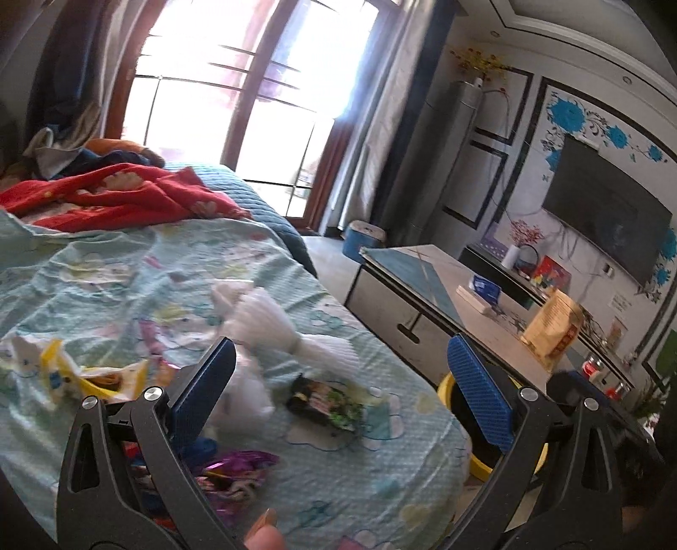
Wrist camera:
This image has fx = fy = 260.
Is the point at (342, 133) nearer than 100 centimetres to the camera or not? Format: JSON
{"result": false}

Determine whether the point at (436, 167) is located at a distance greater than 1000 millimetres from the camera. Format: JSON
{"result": true}

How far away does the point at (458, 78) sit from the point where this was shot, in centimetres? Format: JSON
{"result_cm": 185.0}

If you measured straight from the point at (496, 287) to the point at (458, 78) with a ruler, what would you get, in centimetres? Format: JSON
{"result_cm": 219.3}

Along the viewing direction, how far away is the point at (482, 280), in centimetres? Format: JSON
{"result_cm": 102.9}

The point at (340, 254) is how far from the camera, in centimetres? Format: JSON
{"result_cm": 204.6}

